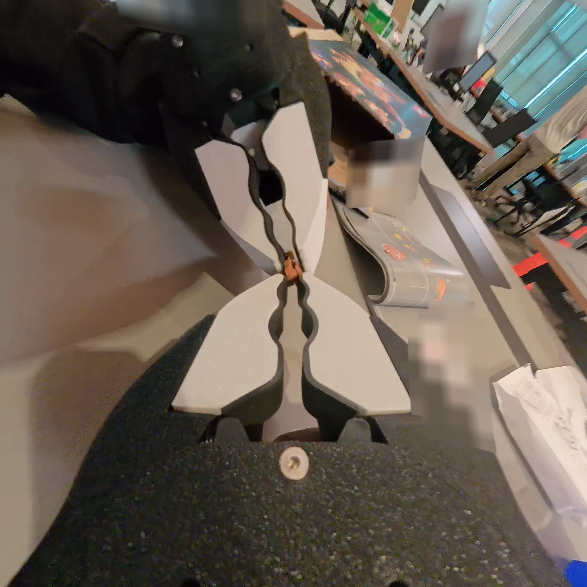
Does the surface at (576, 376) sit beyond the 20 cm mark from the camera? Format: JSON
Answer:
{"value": true}
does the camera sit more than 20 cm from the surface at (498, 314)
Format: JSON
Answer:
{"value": true}
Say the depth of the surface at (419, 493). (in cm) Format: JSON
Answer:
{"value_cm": 4.6}
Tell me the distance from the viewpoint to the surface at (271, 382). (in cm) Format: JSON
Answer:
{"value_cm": 7.0}
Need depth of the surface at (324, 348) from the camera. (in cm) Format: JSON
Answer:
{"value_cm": 8.1}
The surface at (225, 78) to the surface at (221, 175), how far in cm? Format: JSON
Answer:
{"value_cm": 4.7}
